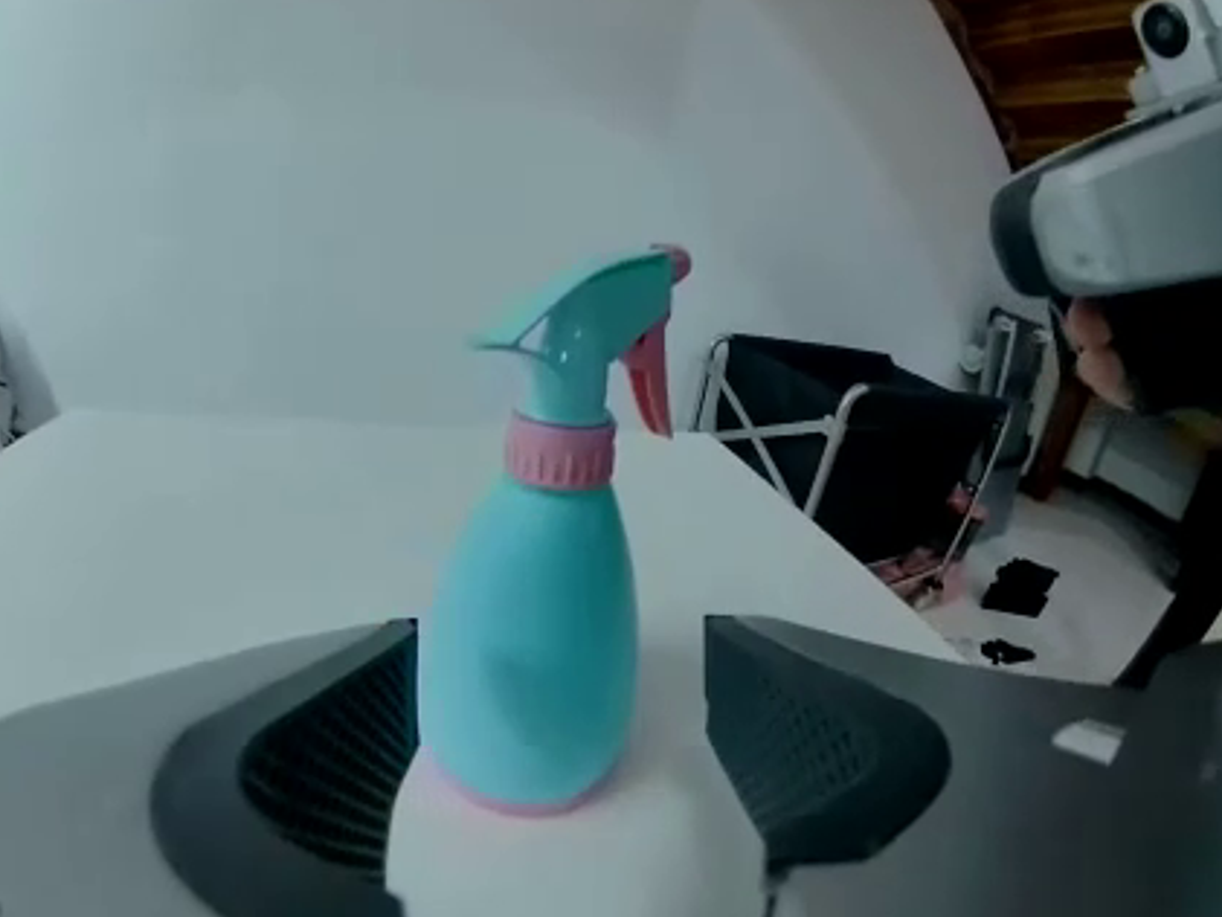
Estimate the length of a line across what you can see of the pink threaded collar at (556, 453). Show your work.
Actual span ≈ 2.8 cm
Edge pixels: (507, 449), (614, 459)
Apparent span = √((614 − 507)² + (459 − 449)²) = 107 px
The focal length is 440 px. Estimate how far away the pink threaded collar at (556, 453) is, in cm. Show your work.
Distance from the camera = focal length × actual span / apparent span = 440 × 2.8 / 107 = 11.5 cm
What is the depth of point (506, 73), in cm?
89.9
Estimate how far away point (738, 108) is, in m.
1.042
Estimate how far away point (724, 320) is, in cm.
124.5
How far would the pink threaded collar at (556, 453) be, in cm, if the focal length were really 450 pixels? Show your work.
Distance from the camera = focal length × actual span / apparent span = 450 × 2.8 / 107 = 11.8 cm
